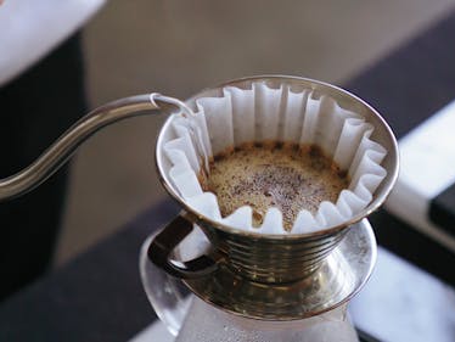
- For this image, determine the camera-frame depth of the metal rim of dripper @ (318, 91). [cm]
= 63.7
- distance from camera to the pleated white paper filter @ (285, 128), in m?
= 0.636
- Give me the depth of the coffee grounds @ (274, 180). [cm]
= 62.1
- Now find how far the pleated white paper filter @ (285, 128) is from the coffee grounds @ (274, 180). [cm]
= 3.0
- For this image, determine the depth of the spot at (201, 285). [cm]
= 62.8
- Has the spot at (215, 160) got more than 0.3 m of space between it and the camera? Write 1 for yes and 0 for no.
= 1
